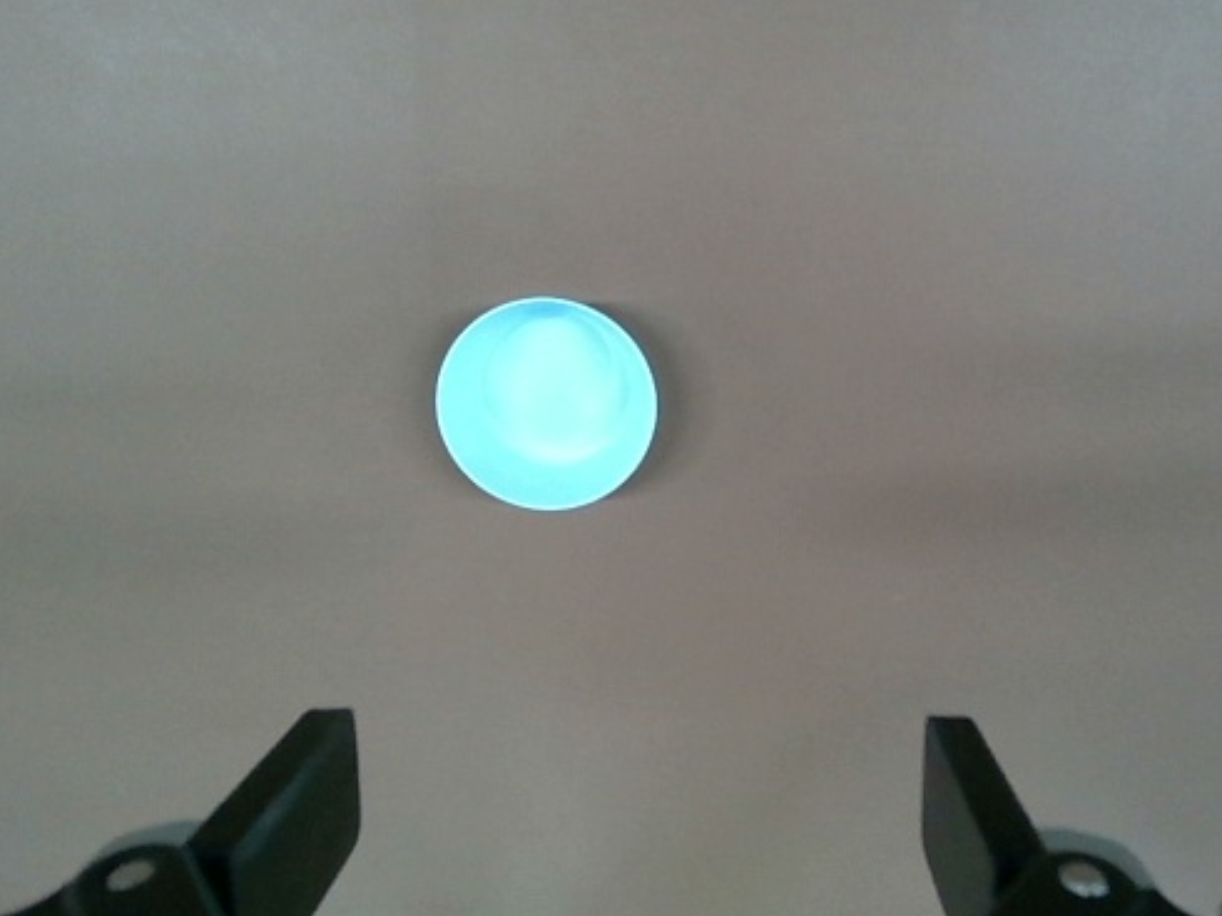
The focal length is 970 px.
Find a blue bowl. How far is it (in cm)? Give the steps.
Location: (543, 384)
Edges: (436, 404), (655, 404)
Size in the image = 655 - 436 = 219 px
True size ≈ 12.2 cm
Distance = focal length · true size / size in the image = 970 · 12.2 / 219 = 54.0 cm
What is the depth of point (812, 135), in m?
0.538
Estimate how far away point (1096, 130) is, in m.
0.543
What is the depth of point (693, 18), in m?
0.521
